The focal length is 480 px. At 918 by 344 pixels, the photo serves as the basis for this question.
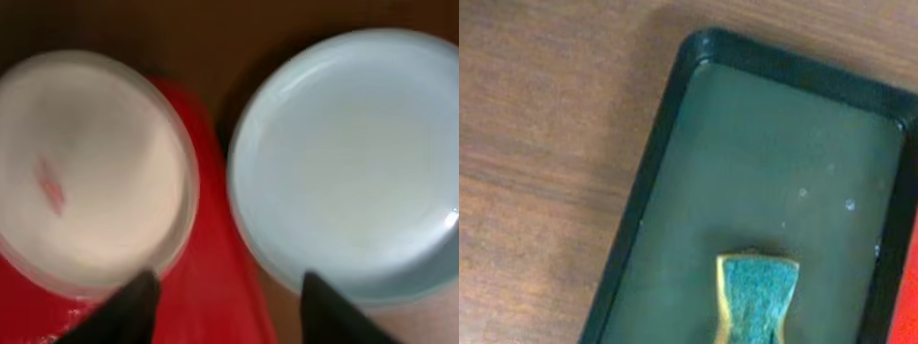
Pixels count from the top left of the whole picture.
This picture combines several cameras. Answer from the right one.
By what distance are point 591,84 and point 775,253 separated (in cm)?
18.3

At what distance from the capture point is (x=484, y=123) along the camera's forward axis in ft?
1.197

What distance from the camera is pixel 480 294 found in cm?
33.7

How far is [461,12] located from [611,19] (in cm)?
10.8

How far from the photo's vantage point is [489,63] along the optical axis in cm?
37.5

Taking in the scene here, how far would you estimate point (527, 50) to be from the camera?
1.239 ft

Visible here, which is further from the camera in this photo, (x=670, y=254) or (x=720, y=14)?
(x=720, y=14)

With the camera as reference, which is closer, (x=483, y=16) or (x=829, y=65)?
(x=829, y=65)

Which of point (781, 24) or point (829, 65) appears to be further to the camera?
point (781, 24)

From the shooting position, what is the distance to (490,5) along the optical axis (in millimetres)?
387

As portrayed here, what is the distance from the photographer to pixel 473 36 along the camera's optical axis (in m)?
0.381

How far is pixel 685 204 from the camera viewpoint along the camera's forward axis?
1.141 feet

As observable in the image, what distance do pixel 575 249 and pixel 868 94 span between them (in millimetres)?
240

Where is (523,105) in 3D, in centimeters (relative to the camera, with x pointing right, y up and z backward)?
(-11.6, 4.7, -36.8)

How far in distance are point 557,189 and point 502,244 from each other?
0.168ft

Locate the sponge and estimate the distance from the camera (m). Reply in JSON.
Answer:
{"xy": [754, 324], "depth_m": 0.304}

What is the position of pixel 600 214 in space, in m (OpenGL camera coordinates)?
(-0.061, -0.031, -0.349)

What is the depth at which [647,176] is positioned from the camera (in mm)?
340
